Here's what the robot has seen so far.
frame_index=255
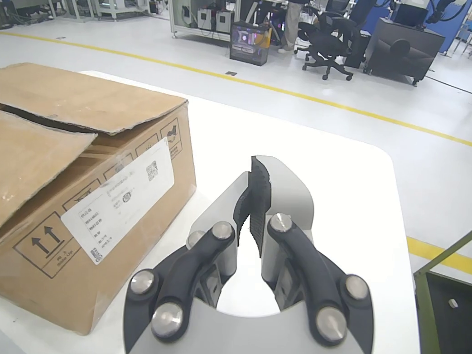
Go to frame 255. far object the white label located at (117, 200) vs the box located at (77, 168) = the white label
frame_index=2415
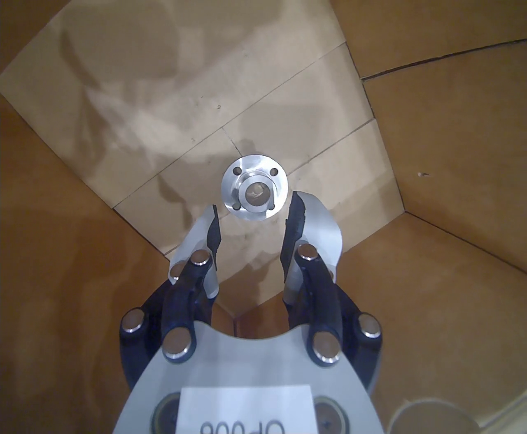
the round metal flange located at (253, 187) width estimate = 5.9 cm
